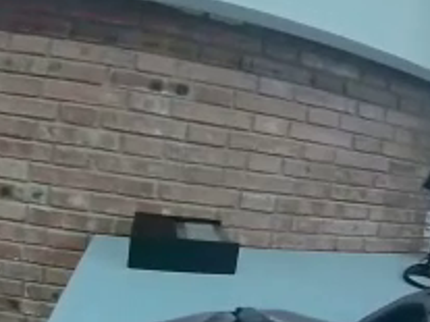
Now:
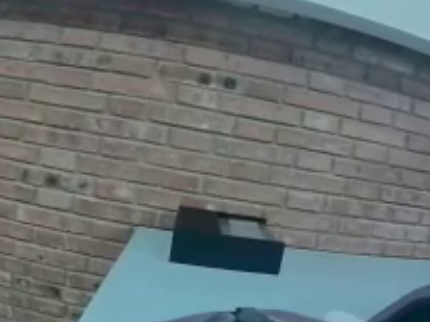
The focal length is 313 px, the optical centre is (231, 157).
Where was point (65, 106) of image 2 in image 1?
[16, 115]
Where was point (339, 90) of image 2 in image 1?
[288, 94]
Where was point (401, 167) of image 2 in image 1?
[349, 166]
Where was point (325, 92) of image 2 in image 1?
[274, 97]
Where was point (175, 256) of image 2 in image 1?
[133, 262]
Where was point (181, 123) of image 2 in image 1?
[134, 130]
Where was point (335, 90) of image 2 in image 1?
[284, 94]
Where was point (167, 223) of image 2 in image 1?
[123, 229]
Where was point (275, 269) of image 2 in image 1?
[231, 269]
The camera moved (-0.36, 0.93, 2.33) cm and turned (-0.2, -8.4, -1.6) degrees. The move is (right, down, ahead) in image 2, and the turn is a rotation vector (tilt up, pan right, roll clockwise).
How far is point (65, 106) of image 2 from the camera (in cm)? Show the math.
Same point in image 1: (16, 115)
Lens distortion: too large to triangulate
Depth by eye: about 82.1 cm
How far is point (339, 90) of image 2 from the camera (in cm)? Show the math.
Same point in image 1: (288, 94)
Lens distortion: too large to triangulate
Depth by eye: about 88.9 cm
